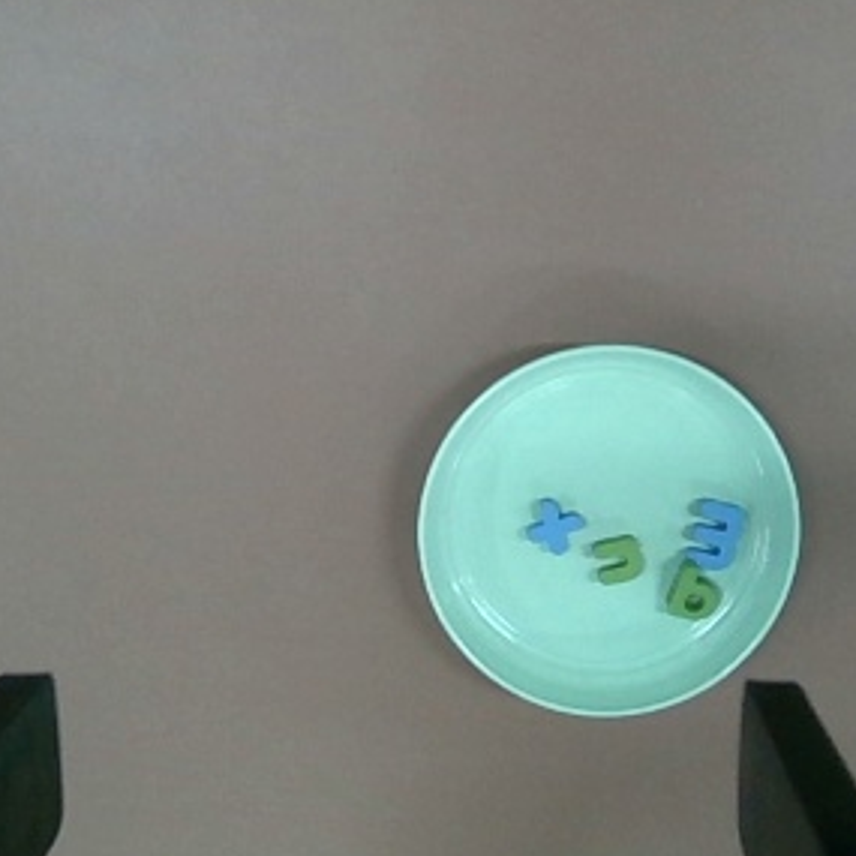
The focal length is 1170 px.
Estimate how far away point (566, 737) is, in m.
0.65
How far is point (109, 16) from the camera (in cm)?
60.2
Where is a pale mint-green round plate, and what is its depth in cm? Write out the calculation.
Position in the image: (620, 431)
Opposite edges: (421, 531), (797, 531)
Apparent span = 797 - 421 = 376 px
Real span ~ 19.7 cm
Distance from the camera = focal length * real span / apparent span = 1170 * 19.7 / 376 = 61.3 cm
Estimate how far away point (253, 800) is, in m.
0.65
